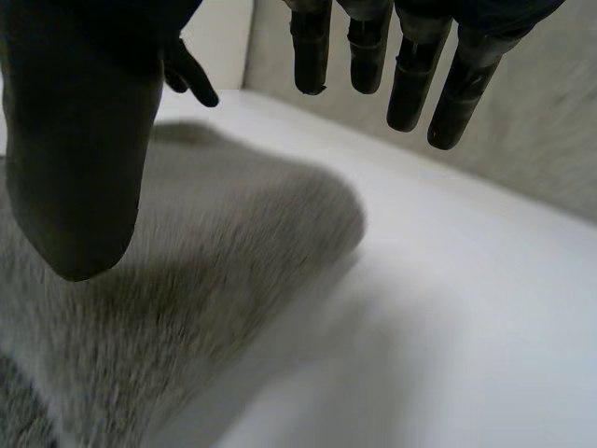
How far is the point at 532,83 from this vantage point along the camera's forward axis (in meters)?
0.552

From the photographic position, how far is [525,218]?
1.673 feet

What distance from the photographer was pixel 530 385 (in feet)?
0.871

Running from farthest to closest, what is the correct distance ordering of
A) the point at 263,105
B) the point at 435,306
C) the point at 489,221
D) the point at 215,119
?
the point at 263,105
the point at 215,119
the point at 489,221
the point at 435,306

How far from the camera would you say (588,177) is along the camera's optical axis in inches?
20.96

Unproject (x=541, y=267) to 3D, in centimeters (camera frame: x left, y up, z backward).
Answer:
(-27.2, -5.1, -40.3)

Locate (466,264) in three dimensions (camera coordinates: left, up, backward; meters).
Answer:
(-0.179, -0.046, -0.382)

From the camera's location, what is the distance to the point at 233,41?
868 mm

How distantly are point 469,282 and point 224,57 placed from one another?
0.758m

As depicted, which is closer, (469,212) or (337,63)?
(469,212)

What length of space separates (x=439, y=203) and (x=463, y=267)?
14.7cm

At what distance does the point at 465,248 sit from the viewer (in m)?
0.410

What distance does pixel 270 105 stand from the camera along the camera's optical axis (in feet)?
2.709

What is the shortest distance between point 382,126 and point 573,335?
504 mm

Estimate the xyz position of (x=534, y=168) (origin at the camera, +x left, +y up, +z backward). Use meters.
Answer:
(-0.377, 0.083, -0.574)

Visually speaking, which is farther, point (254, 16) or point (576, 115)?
point (254, 16)

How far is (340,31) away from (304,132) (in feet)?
0.773

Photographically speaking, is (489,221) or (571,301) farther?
(489,221)

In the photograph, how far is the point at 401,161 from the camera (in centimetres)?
64.1

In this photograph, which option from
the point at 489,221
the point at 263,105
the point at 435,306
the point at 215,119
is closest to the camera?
the point at 435,306

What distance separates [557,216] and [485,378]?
0.397 m

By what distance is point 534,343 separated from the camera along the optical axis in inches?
11.91

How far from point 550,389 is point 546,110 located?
447mm
